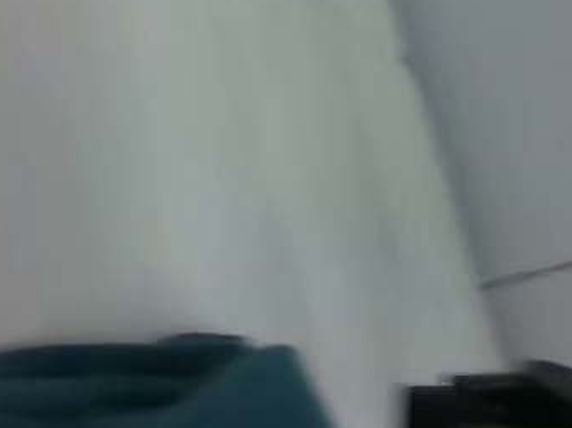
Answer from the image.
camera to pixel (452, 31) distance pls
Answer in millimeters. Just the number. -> 921
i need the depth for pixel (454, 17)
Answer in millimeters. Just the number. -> 922
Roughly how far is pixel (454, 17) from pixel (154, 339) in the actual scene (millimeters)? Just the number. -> 606
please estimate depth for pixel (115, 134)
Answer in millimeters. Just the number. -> 415
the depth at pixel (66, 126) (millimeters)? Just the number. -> 384
